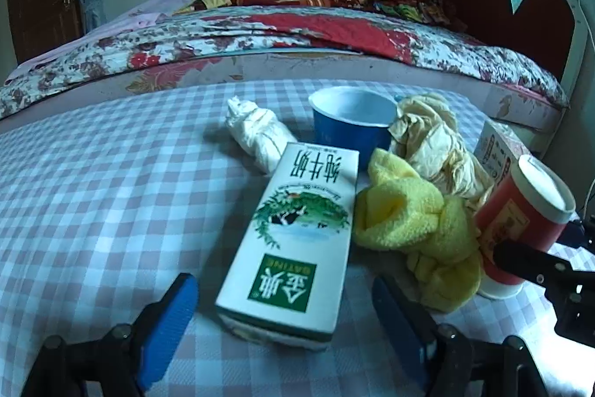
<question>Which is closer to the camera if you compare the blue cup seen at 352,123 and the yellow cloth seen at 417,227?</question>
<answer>The yellow cloth.</answer>
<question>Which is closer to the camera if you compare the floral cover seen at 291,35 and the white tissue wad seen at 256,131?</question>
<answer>The white tissue wad.</answer>
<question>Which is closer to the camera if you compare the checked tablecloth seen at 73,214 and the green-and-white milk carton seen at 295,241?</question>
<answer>The green-and-white milk carton.</answer>
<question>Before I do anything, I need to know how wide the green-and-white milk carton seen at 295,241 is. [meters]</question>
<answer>Probably around 0.052 meters.</answer>
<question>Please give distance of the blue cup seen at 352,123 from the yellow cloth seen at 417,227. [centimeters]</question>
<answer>My estimate is 9.9 centimeters.</answer>
